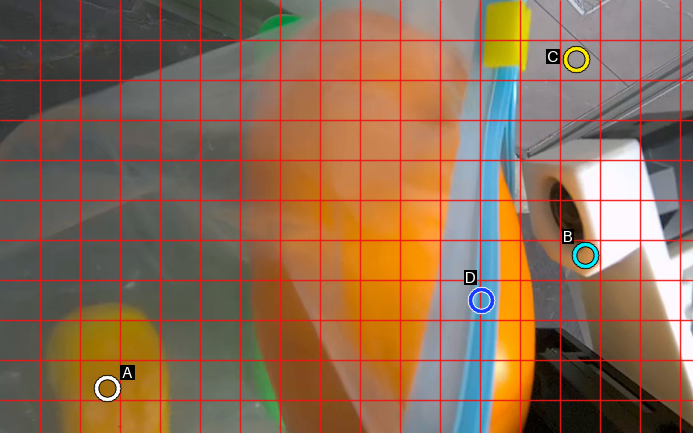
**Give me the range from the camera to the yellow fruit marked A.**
10.0 inches.

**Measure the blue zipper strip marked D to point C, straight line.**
29.0 inches.

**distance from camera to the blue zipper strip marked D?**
2.9 inches.

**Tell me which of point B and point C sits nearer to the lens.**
Point B.

